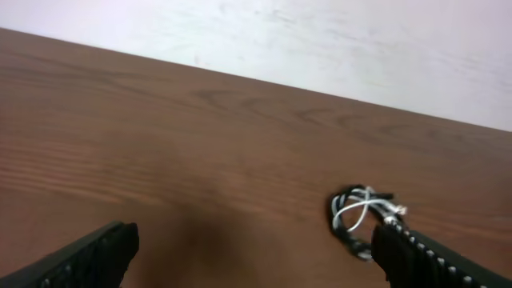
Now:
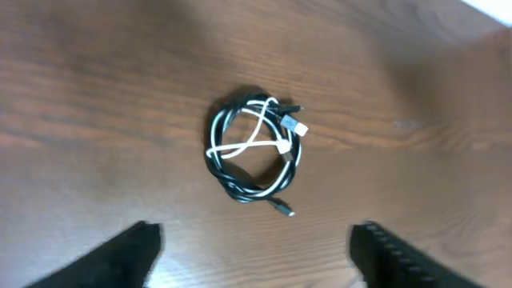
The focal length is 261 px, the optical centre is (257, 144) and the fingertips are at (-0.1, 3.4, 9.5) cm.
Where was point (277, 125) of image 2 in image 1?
[380, 206]
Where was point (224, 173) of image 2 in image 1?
[348, 235]
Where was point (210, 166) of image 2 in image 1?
[336, 233]
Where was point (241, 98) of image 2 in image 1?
[346, 188]
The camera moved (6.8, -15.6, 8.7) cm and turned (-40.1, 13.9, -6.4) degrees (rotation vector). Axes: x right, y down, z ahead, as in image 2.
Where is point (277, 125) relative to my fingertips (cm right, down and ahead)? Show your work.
Match in image 1: (380, 206)
Lens distortion: small
Corrected for the turn = (380, 206) rotated by (40.1, -13.9, 6.4) degrees = (316, 25)
Shift in y = 25 - 125 = -100 px
Pixels from centre = 25 - 144 = -119 px
Depth = (focal length * move down - pixels from centre * move ahead) / shift = (261 * (-15.6) - (-119) * 8.7) / (-100) = (-4071.6 - (-1035.3)) / (-100) = -3036.3 / (-100) = 30.4 cm
Right of the camera = (x - centre x) * depth / focal length = (277 - 257) * 30.4 / 261 = 2.3 cm
Down from the camera = (y - centre y) * depth / focal length = (125 - 144) * 30.4 / 261 = -2.2 cm
Offset = (right, down, depth) - fingertips = (2.3, -2.2, 30.4) - (-0.1, 3.4, 9.5) = (2.4, -5.6, 20.9) cm
Between the fingers? no
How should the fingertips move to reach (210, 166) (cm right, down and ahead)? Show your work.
Match in image 1: (336, 233)
Lens distortion: small
Corrected for the turn = (336, 233) rotated by (40.1, -13.9, 6.4) degrees = (269, 47)
Shift in y = 47 - 166 = -119 px
Pixels from centre = 47 - 144 = -97 px
Depth = (focal length * move down - pixels from centre * move ahead) / shift = (261 * (-15.6) - (-97) * 8.7) / (-119) = (-4071.6 - (-843.9)) / (-119) = -3227.7 / (-119) = 27.1 cm
Right of the camera = (x - centre x) * depth / focal length = (210 - 257) * 27.1 / 261 = -4.9 cm
Down from the camera = (y - centre y) * depth / focal length = (166 - 144) * 27.1 / 261 = 2.3 cm
Offset = (right, down, depth) - fingertips = (-4.9, 2.3, 27.1) - (-0.1, 3.4, 9.5) = (-4.8, -1.1, 17.6) cm
Between the fingers? no
